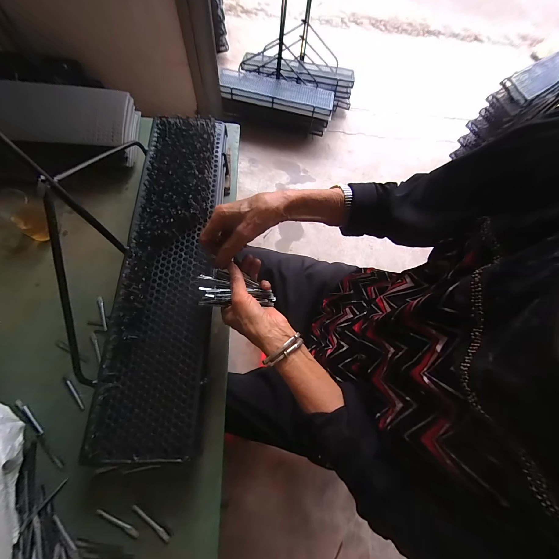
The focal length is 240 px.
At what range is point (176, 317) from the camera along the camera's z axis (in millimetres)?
380

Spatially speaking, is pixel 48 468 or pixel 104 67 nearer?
pixel 48 468

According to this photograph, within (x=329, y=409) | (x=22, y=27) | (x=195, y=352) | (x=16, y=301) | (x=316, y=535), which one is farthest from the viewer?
(x=22, y=27)

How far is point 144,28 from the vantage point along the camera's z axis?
1.01 meters

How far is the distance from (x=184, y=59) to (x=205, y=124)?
1.00 m

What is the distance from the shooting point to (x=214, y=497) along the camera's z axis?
36.2cm

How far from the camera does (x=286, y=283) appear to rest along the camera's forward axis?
0.54 meters

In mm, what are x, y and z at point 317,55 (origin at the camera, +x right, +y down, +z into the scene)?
(229, -1345, 1461)

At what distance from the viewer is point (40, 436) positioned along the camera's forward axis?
368mm

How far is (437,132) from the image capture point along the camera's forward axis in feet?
4.72

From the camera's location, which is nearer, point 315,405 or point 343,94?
point 315,405

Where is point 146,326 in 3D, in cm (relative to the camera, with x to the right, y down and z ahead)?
(-20.3, 7.3, 37.1)

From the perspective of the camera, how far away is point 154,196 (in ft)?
1.39

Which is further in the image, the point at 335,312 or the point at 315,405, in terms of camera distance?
the point at 335,312

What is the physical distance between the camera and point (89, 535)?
13.30 inches

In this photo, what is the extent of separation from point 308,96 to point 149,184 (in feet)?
3.97

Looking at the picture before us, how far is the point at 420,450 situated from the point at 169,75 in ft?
5.40

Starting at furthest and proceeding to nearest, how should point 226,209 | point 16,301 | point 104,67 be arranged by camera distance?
point 104,67 → point 16,301 → point 226,209

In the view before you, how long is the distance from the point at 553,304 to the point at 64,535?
1.976ft

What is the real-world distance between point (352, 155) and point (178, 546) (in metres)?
1.66

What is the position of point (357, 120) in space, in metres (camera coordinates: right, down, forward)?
(0.521, -1.054, 1.615)

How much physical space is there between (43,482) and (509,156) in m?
0.67

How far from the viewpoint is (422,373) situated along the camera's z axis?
0.770 feet
